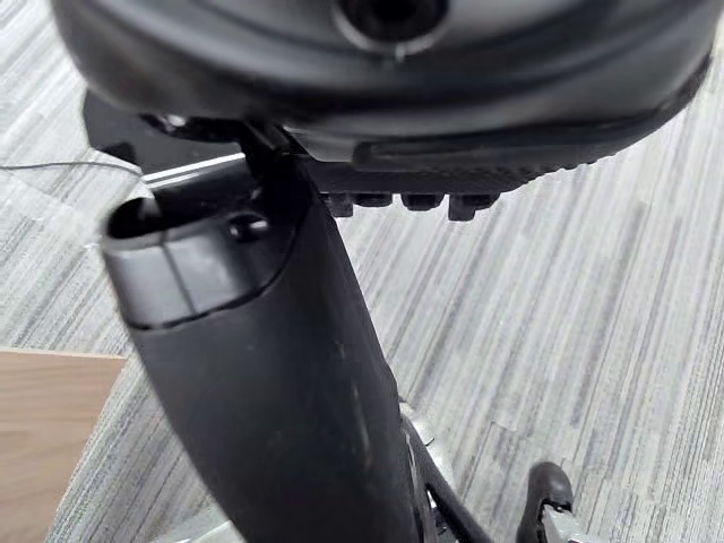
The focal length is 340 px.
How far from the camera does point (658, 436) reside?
0.551m

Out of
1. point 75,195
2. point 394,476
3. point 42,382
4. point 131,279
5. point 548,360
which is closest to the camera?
point 131,279

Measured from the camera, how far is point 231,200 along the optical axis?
0.174 feet

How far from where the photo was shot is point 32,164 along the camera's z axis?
77.4 cm

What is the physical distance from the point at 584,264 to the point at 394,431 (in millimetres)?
666

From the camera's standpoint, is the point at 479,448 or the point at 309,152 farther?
the point at 479,448

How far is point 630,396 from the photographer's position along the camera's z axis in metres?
0.569

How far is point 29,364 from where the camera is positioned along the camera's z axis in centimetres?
43.8

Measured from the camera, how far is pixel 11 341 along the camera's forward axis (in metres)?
0.680

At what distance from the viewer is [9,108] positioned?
823 millimetres

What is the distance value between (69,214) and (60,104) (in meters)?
0.306

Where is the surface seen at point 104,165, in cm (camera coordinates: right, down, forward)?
(-59.2, -24.9, 75.6)

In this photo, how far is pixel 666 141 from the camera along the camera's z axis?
65.5 centimetres

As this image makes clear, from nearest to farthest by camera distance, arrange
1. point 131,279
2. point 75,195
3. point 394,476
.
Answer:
point 131,279 < point 394,476 < point 75,195

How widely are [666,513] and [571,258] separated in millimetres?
427

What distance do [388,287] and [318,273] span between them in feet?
1.910

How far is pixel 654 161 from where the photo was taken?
2.131ft

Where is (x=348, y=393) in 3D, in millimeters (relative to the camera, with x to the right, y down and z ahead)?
(-4, 21, 63)

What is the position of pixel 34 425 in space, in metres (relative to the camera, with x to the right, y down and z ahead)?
(-0.468, 0.206, 0.464)

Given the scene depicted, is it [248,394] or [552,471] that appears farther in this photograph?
[552,471]

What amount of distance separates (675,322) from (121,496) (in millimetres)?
1007

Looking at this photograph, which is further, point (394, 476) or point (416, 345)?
point (416, 345)

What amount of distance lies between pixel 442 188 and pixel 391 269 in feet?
1.842
